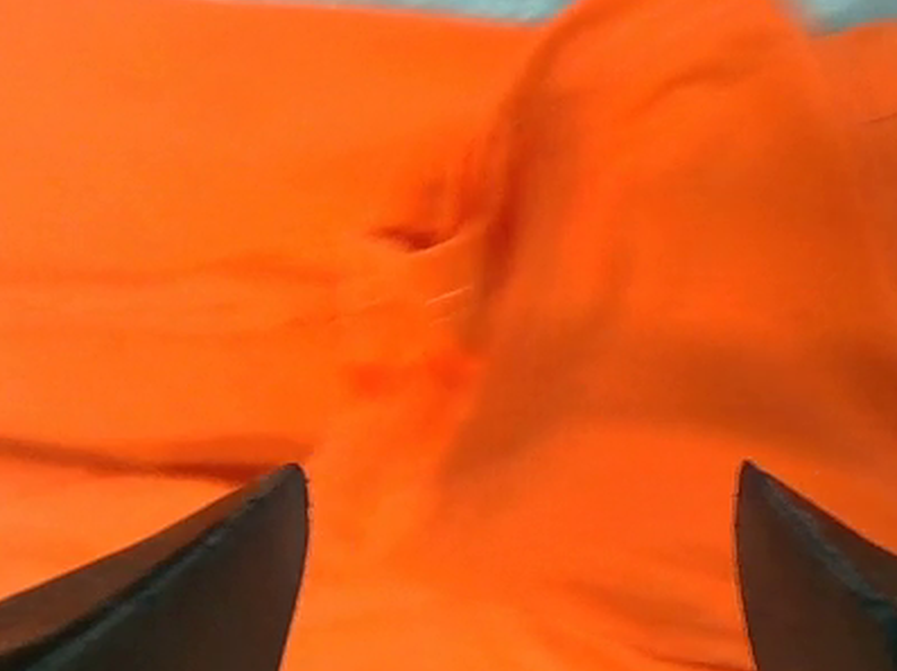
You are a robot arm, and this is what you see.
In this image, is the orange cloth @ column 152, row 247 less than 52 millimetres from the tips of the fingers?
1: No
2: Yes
1: No
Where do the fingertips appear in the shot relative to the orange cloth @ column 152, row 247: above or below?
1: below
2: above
1: below
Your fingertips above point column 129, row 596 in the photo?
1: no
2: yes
2: yes
